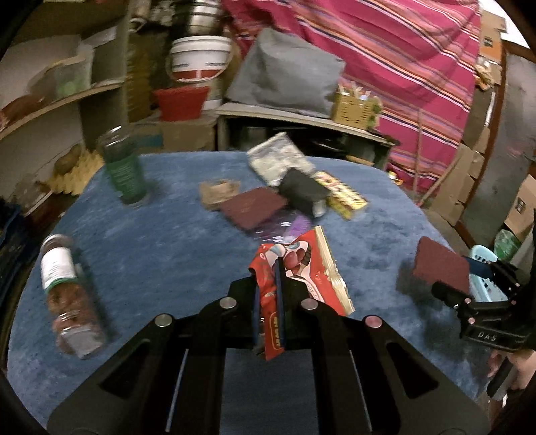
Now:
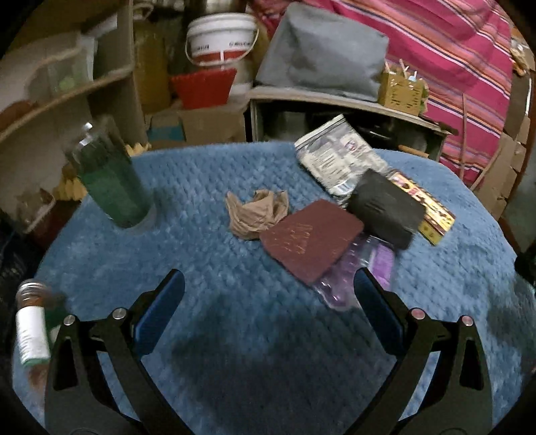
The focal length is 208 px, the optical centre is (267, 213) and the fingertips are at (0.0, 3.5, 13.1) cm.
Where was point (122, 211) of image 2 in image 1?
[130, 191]
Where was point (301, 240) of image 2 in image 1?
[245, 206]
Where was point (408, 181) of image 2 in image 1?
[331, 178]
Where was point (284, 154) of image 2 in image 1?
[241, 160]
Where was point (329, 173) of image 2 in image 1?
[270, 172]
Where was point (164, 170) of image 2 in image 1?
[155, 168]
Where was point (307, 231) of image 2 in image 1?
[249, 202]
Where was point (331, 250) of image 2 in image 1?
[264, 212]
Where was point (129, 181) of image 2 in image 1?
[138, 170]
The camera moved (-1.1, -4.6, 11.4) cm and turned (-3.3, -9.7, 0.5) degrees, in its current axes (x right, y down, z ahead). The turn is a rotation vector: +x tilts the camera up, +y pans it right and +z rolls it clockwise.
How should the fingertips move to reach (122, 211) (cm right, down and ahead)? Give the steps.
In image 1: (130, 191)
Lens distortion: too large to triangulate
Depth ≈ 17.3 cm
Right of the camera ≈ -14.7 cm
Down from the camera ≈ -0.2 cm
From the fingertips = (right, down, depth) - fingertips = (-14.7, -0.2, 17.3) - (0.0, 3.5, 13.1) = (-14.7, -3.7, 4.2) cm
Between the fingers? no
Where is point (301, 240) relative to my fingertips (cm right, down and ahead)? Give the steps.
In image 1: (245, 206)
Lens distortion: small
Corrected for the turn = (245, 206) rotated by (3.3, 9.7, -0.5) degrees = (280, 194)
Disparity in y = 194 - 240 = -46 px
Pixels from centre = 194 - 213 = -19 px
Depth = (focal length × move down - pixels from centre × move ahead) / disparity = (208 × (-4.6) - (-19) × 11.4) / (-46) = (-956.8 - (-216.6)) / (-46) = -740.2 / (-46) = 16.1 cm
Right of the camera = (x - centre x) × depth / focal length = (301 - 267) × 16.1 / 208 = 2.6 cm
Down from the camera = (y - centre y) × depth / focal length = (240 - 213) × 16.1 / 208 = 2.1 cm
From the fingertips = (right, down, depth) - fingertips = (2.6, 2.1, 16.1) - (0.0, 3.5, 13.1) = (2.6, -1.4, 3.0) cm
Between the fingers? no
